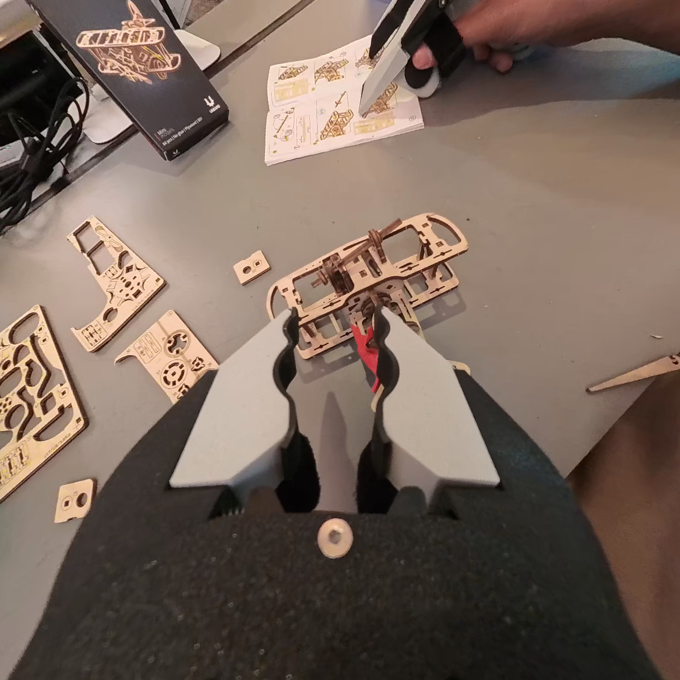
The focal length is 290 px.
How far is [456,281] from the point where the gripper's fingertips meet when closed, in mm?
106

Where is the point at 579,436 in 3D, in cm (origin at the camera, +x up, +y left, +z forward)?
(-5.5, -13.7, 16.3)

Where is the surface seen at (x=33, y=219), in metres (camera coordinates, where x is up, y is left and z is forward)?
(0.153, 0.390, 0.363)

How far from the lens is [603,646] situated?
4.1 cm

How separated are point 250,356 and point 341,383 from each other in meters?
0.111

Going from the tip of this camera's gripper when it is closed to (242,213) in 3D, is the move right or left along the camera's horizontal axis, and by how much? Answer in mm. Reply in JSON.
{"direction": "left", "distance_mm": 99}

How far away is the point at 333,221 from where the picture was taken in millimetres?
260

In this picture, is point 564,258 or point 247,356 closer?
point 247,356

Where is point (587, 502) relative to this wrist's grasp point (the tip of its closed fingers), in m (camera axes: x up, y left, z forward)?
(-0.104, -0.136, 0.004)

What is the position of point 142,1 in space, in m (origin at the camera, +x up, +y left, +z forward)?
(0.339, 0.198, 0.286)

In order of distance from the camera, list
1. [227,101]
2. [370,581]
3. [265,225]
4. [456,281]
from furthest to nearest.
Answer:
[227,101] → [265,225] → [456,281] → [370,581]

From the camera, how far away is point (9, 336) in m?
0.288

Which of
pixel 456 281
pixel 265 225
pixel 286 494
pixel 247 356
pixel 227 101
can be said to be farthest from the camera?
pixel 227 101

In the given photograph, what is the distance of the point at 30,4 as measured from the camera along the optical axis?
25.9cm

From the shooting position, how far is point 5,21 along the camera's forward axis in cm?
27.3

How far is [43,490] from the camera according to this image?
22.1 cm

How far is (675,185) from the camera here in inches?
8.05

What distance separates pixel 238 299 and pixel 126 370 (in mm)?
114

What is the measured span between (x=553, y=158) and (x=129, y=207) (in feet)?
1.411

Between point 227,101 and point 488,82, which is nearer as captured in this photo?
point 488,82

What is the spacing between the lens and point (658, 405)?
165mm

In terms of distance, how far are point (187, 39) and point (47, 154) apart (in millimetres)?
280

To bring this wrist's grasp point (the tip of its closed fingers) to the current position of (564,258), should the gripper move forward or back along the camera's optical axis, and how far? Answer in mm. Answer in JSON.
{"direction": "forward", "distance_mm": 50}

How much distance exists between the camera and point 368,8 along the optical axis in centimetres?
37.8

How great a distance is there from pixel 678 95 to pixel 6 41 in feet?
2.038

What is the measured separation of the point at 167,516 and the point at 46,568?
25.6 cm

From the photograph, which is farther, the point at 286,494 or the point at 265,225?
the point at 265,225
